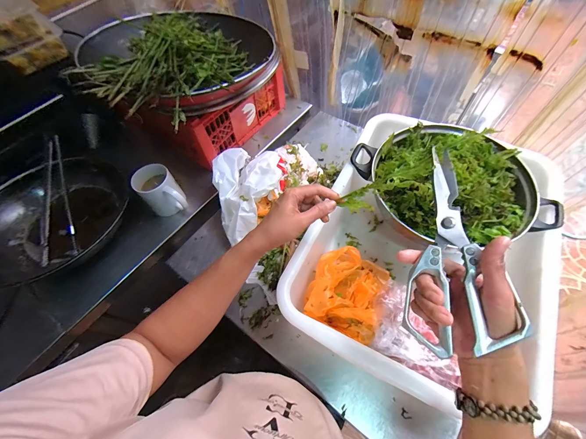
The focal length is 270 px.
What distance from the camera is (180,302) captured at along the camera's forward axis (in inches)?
13.72

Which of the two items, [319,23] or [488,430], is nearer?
[488,430]

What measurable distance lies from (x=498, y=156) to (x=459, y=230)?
26.3 centimetres

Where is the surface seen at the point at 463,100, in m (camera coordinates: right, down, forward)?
(0.334, -0.233, 0.529)

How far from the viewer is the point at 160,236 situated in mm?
596

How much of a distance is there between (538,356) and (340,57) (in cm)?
64.6

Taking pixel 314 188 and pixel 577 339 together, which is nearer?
pixel 314 188

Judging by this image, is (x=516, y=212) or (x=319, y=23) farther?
(x=319, y=23)

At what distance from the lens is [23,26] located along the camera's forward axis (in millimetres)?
538

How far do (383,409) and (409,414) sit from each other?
40 millimetres

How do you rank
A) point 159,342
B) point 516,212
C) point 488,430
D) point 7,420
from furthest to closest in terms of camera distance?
1. point 516,212
2. point 159,342
3. point 488,430
4. point 7,420

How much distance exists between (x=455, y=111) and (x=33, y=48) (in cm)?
88.7

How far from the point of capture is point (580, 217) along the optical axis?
139.3cm

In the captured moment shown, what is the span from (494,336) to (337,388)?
0.959 ft

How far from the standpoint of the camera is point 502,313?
23.9cm

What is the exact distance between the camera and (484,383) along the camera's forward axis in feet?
0.830

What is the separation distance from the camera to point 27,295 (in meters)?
0.537

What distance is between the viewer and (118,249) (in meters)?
0.576

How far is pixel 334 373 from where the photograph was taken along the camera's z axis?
1.511 feet

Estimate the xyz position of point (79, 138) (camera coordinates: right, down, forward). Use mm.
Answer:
(-527, -201, 666)

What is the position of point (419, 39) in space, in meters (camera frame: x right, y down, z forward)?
(0.227, -0.323, 0.484)

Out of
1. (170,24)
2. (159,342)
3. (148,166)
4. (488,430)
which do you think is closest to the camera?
(488,430)

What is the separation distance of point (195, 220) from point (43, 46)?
0.482m
